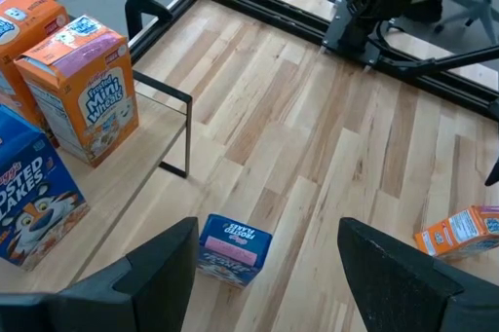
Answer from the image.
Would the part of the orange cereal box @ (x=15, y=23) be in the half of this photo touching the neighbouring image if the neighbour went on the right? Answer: No
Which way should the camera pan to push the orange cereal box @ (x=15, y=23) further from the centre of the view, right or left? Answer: Right
